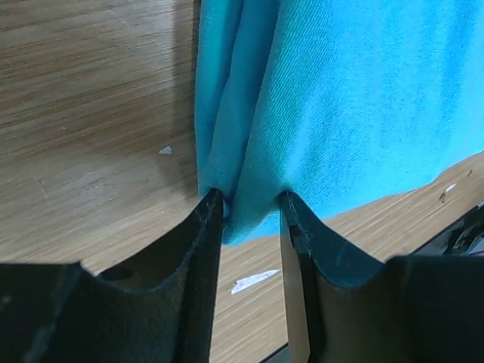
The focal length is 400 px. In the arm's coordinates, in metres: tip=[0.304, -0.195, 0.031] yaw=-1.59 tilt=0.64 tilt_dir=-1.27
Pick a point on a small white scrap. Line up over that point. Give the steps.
Small white scrap: at (242, 283)
Where the gripper would land: (253, 196)
Offset right in the picture ≈ 0.009 m (measured parallel to the ground, though from here the point appears left of the landing spot)
Offset up in the picture ≈ -0.101 m
Picture right, in the arm's axes = (cos(yaw), sin(yaw)) = (cos(-1.59), sin(-1.59)) = (-0.019, -1.000)
Picture up, in the arm's axes = (-sin(yaw), cos(yaw)) = (1.000, -0.019)
Move = offset right × picture right + offset up × picture up = 0.009 × (-0.019, -1.000) + (-0.101) × (1.000, -0.019) = (-0.101, -0.007) m
New position = tip + move = (0.304, -0.195) + (-0.101, -0.007) = (0.203, -0.202) m
Distance to move = √((-0.101)² + (-0.007)²) = 0.101 m
Already lined up (within 0.02 m)? 0.101 ≥ 0.02, so no
